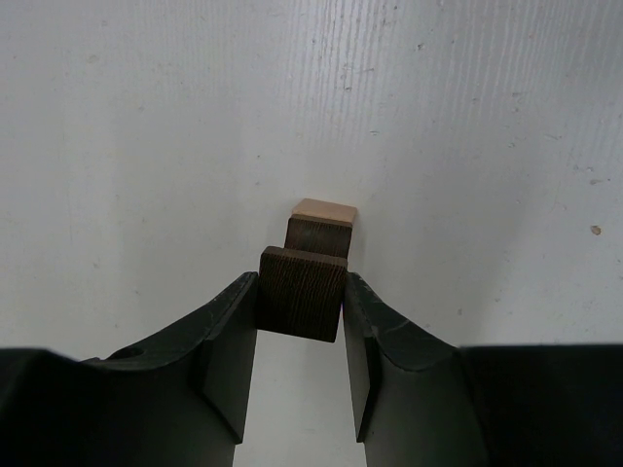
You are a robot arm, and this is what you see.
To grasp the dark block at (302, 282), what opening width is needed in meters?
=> Probably around 0.029 m.
